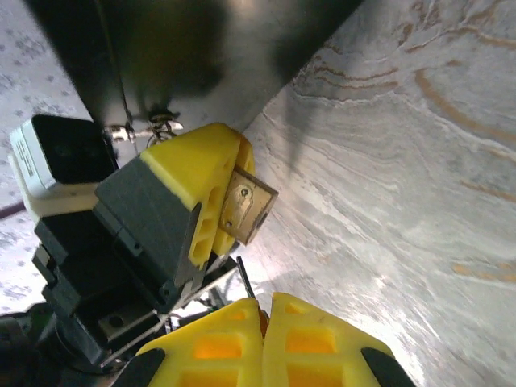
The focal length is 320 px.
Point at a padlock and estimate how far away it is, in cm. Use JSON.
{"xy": [248, 205], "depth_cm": 14.2}
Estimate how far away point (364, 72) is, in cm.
9.6
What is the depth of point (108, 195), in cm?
14.1
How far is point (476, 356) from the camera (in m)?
0.078
